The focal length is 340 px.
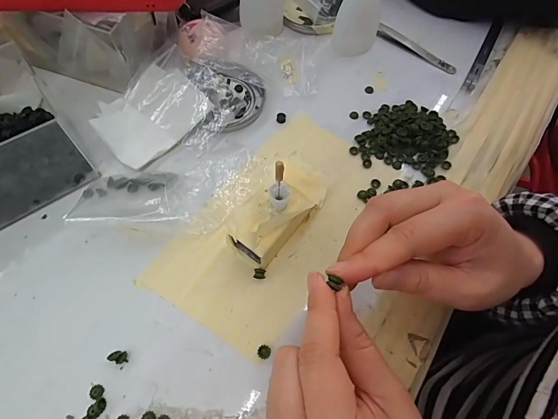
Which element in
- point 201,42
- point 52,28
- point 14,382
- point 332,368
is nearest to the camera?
point 332,368

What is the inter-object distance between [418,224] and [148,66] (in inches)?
10.40

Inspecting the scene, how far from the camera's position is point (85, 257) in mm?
253

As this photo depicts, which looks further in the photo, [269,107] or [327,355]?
[269,107]

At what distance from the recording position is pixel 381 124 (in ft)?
0.995

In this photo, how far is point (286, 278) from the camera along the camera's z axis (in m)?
0.249

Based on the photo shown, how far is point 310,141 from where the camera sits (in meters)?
0.304

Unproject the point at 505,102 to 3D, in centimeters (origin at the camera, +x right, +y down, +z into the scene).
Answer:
(21.5, -10.1, 32.3)

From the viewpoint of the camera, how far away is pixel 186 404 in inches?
8.41

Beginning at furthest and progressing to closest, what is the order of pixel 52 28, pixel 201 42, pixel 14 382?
pixel 201 42, pixel 52 28, pixel 14 382

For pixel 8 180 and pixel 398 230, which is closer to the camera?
pixel 398 230

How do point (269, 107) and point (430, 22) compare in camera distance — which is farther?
point (430, 22)

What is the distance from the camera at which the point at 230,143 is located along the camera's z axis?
0.981ft

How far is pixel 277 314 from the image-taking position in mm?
238

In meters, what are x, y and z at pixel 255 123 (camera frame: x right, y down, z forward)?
(-0.021, -0.078, 0.310)

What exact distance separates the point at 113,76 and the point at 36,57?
0.079 metres

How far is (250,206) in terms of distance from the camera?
238mm

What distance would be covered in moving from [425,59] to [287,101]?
6.08 inches

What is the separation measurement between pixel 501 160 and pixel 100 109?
352mm

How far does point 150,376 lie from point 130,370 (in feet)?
0.043

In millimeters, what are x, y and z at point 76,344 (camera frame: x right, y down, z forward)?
(-134, 89, 226)

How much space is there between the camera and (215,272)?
0.249 meters

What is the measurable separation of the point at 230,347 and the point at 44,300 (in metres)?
0.135
